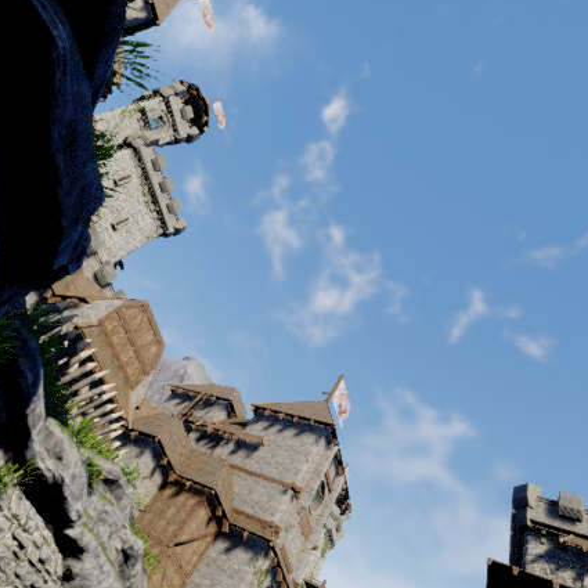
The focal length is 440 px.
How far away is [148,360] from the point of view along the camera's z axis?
2395 centimetres

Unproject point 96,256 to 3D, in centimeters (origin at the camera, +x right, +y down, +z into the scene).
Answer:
(-1707, -318, 3686)

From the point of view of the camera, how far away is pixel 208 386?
129 feet

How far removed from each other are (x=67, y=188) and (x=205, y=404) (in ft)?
111

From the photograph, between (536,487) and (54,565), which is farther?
(536,487)

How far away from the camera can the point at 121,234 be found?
45.5 m

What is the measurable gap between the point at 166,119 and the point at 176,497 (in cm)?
4496

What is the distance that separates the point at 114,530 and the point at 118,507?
650mm

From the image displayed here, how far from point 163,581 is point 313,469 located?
456 inches

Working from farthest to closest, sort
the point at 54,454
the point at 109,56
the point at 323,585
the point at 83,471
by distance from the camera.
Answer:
the point at 323,585, the point at 83,471, the point at 54,454, the point at 109,56

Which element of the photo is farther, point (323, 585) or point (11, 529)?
point (323, 585)

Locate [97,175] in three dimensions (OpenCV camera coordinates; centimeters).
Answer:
(-208, -125, 453)

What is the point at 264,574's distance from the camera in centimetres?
2418

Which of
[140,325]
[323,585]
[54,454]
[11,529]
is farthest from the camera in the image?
[323,585]

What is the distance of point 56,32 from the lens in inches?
129

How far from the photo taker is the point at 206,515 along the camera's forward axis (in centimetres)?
2445

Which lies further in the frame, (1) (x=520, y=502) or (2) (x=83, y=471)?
(1) (x=520, y=502)

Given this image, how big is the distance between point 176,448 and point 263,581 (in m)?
8.82

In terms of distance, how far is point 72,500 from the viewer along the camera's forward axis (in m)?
10.8

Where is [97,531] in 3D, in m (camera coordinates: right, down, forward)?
(-5.60, 6.77, 12.03)

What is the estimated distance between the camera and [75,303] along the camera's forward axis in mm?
20425

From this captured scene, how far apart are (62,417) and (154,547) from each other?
13663 millimetres

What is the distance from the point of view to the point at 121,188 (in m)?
45.3
